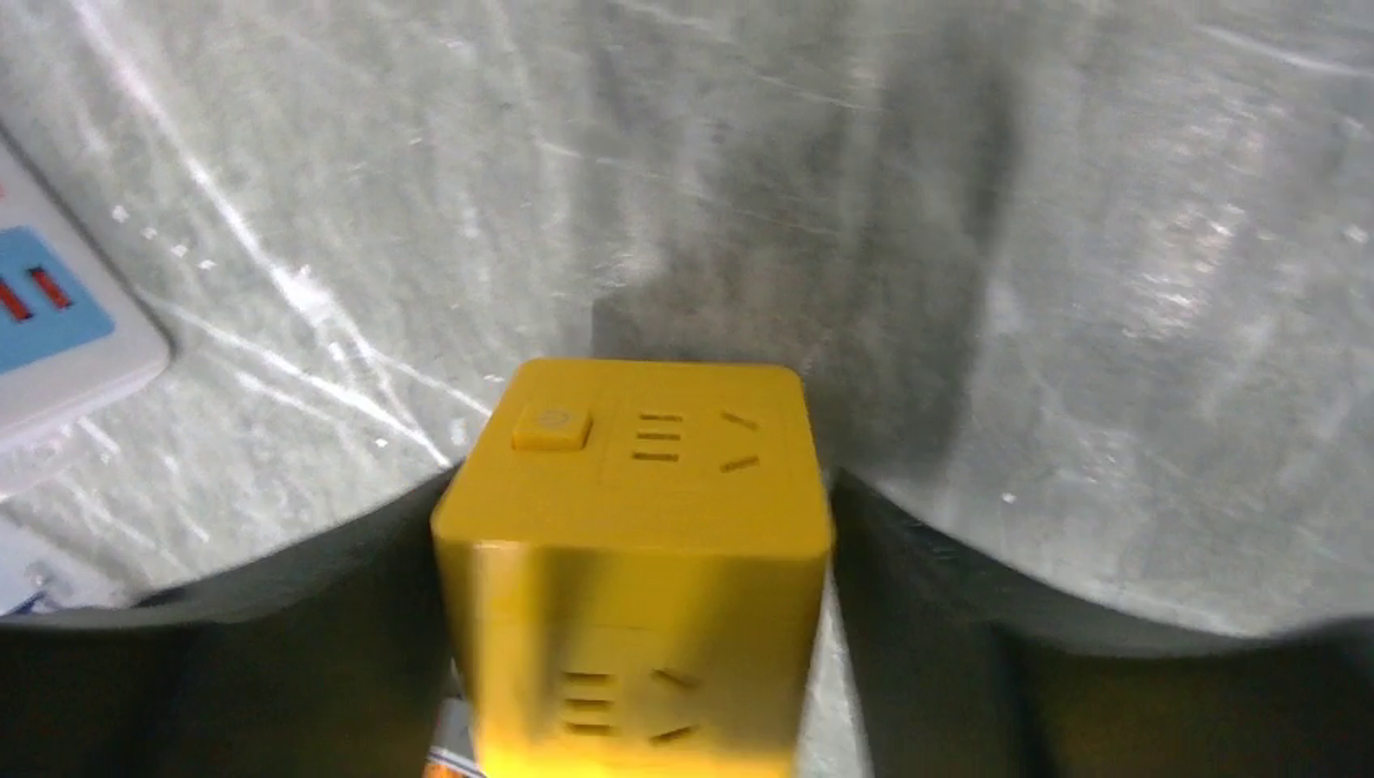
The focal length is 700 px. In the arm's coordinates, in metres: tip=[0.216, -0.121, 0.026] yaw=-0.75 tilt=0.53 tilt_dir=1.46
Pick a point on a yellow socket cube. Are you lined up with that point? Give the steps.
Yellow socket cube: at (637, 543)
Where the gripper would land: (656, 475)
Offset right in the picture ≈ 0.015 m, after correcting for the viewing angle (in raw pixels, the point is left of the landing spot)
Offset up in the picture ≈ 0.019 m, after correcting for the viewing angle (in raw pixels, the point is below the landing spot)
Picture right, in the arm's axes = (cos(yaw), sin(yaw)) = (cos(-0.75), sin(-0.75)) = (0.732, -0.682)
Picture up, in the arm's axes = (-sin(yaw), cos(yaw)) = (0.682, 0.732)
Move = offset right * picture right + offset up * picture up = 0.015 * (0.732, -0.682) + 0.019 * (0.682, 0.732) = (0.024, 0.004) m
New position = tip + move = (0.216, -0.121) + (0.024, 0.004) = (0.240, -0.117) m
Length of the move = sqrt(0.024^2 + 0.004^2) = 0.024 m
Lined up (within 0.02 m)? 0.024 >= 0.02, so no
